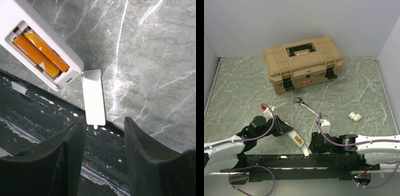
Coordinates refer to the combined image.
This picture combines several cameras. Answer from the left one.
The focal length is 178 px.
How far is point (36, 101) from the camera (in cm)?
23.4
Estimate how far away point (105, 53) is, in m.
0.181
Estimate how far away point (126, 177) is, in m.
0.203
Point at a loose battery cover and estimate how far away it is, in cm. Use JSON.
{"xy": [94, 98], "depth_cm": 19.7}
